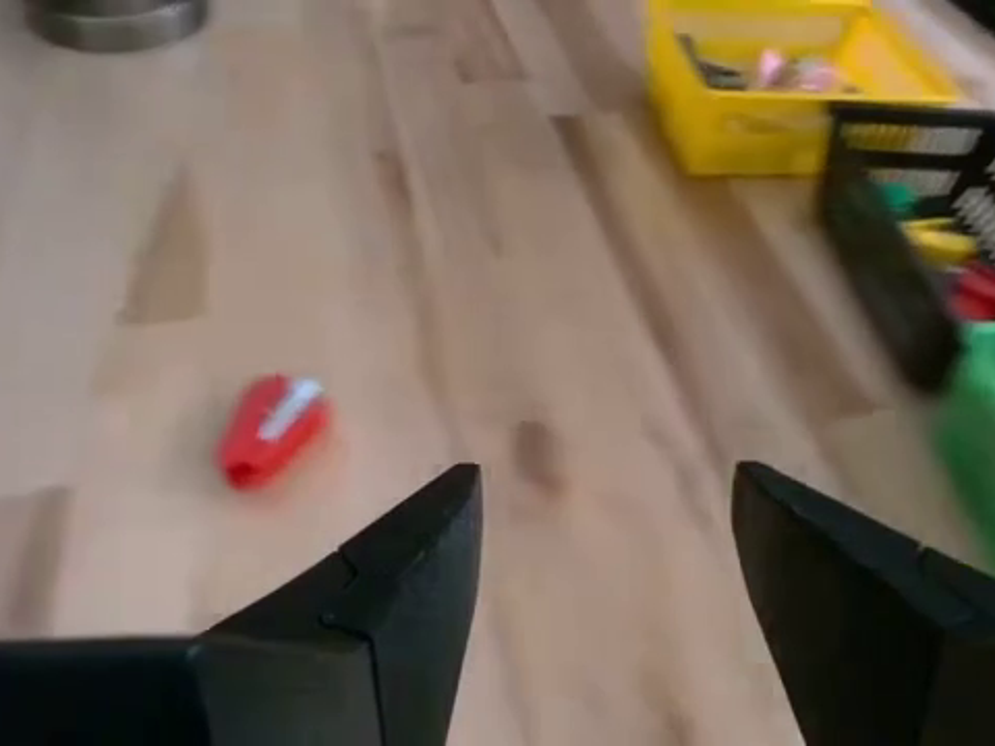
(1) Wrist camera view: which way, up or down, to aim the gripper at the yellow bin at (745, 133)? Reply in plain English.
Solution: Move up in the image.
(2) To aim at the black bin at (958, 154), where should the TCP go, across and up or down, in meters? Reply in plain English.
Solution: I'd say 0.210 m right and 0.041 m up.
(3) How much farther forward along the tool axis is the black bin at (958, 154) than the fingertips, in meters? Reply in plain English.
Solution: Roughly 0.286 m ahead of the tips.
(4) How far should the hand move laterally to line up with the yellow bin at (745, 133), in meters? Reply in plain English.
Solution: Roughly 0.089 m right for the yellow bin at (745, 133).
